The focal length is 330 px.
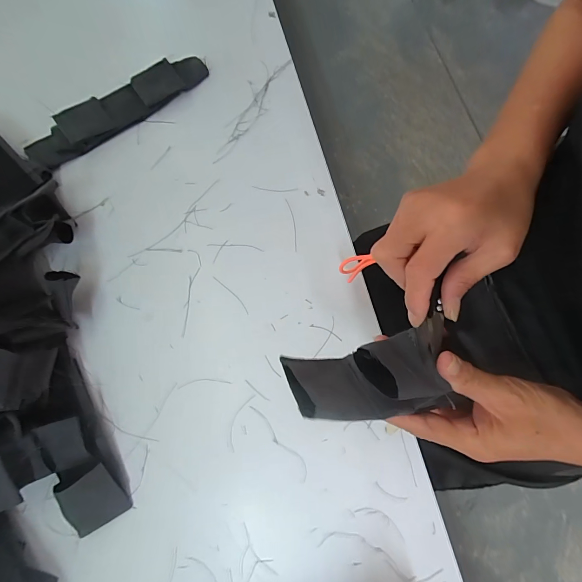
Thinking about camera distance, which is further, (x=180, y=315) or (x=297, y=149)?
(x=297, y=149)

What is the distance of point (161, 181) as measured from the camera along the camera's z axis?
1.273 ft

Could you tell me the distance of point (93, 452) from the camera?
29.0 centimetres

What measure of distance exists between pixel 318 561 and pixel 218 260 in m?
0.292

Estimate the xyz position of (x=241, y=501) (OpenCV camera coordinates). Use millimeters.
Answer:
(-44, 188, 297)

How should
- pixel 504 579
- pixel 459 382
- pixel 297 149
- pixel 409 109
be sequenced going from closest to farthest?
pixel 459 382 < pixel 297 149 < pixel 504 579 < pixel 409 109

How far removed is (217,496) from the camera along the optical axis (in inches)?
11.75

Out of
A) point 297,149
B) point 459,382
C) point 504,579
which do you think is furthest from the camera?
point 504,579

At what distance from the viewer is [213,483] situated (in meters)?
0.300

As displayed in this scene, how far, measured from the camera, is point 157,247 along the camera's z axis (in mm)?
364

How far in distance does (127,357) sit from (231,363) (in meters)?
0.103

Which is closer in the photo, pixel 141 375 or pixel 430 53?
pixel 141 375

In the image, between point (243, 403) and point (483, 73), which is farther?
point (483, 73)

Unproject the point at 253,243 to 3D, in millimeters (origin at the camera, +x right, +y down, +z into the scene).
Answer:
(-41, -51, 360)

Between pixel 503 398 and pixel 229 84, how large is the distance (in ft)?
1.438

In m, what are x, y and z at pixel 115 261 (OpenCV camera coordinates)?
(-0.191, -0.033, 0.360)

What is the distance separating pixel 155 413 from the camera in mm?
319

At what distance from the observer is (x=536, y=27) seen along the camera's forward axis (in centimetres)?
135.8

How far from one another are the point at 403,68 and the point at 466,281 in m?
1.424

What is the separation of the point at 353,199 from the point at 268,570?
1.110 m

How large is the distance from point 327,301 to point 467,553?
1.058 metres

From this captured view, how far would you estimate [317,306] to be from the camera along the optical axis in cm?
33.9

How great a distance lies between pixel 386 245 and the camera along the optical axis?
0.204 meters
